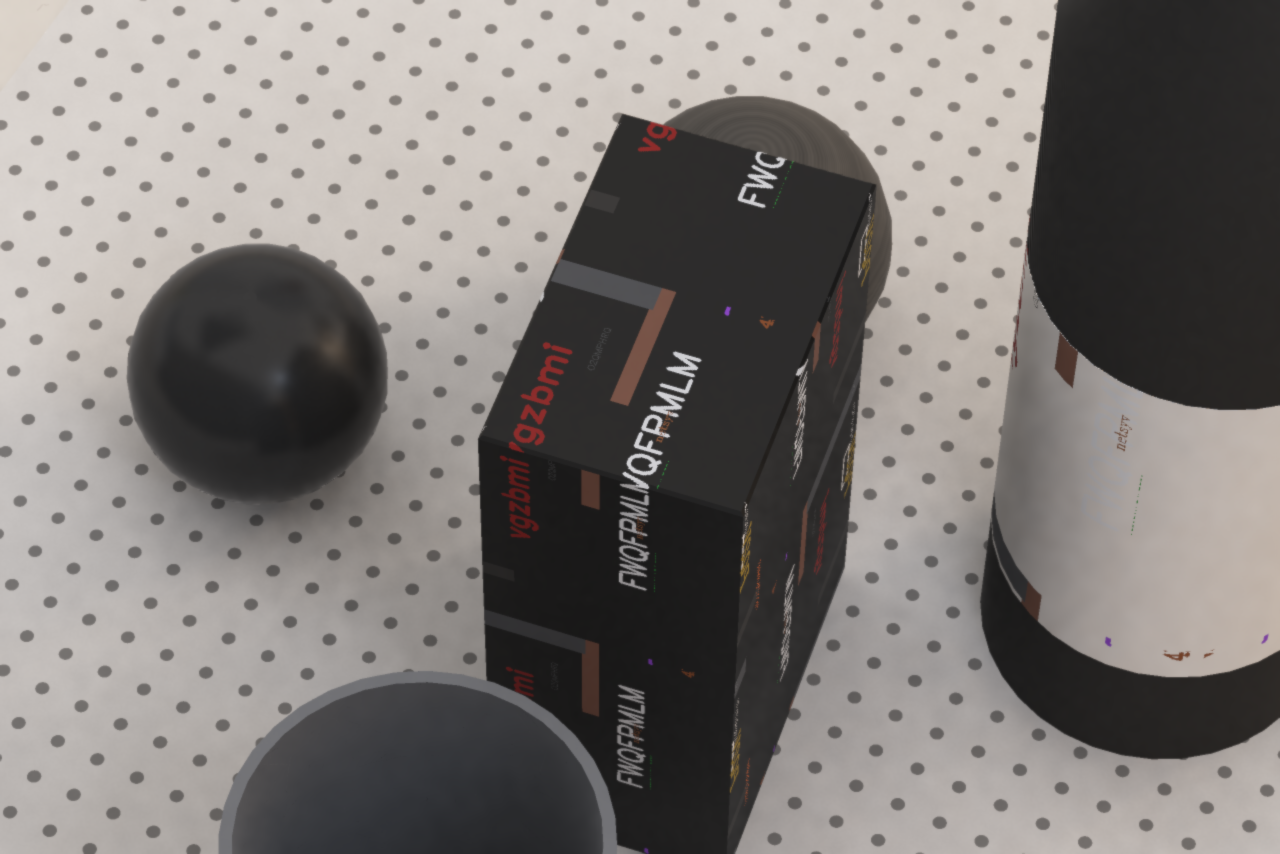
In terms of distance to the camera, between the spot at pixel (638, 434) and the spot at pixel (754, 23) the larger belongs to the spot at pixel (754, 23).
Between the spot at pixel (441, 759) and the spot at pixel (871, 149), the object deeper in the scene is the spot at pixel (871, 149).
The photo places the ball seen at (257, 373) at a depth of 116.3 cm.
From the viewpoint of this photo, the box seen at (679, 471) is 102.3 cm away.
